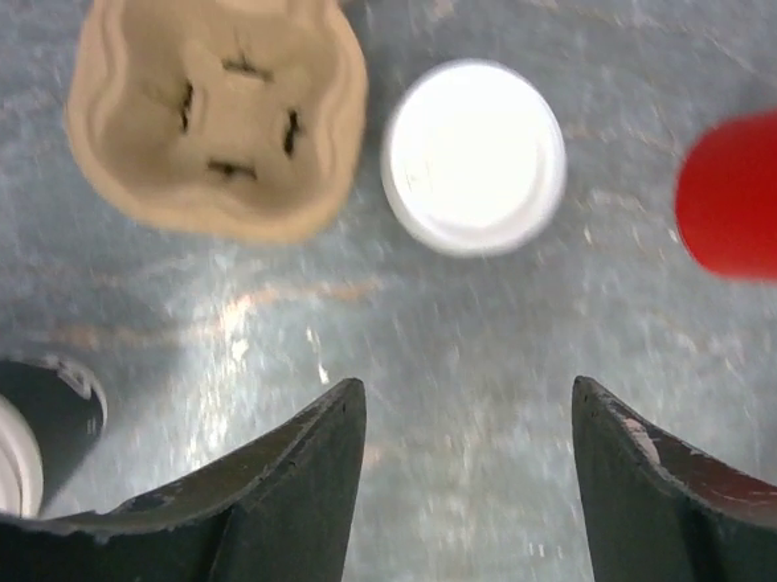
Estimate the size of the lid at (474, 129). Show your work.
Real size: about 9.4 cm
Opposite edges: (474, 60), (474, 254)
Apparent size = 254 - 60 = 194 px
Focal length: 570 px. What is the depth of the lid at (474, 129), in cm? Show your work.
Depth = focal length * real size / apparent size = 570 * 9.4 / 194 = 27.6 cm
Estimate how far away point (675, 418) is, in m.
0.386
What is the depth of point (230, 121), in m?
0.263
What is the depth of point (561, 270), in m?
0.351
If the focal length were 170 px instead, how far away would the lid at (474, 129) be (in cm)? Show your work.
Depth = focal length * real size / apparent size = 170 * 9.4 / 194 = 8.2 cm
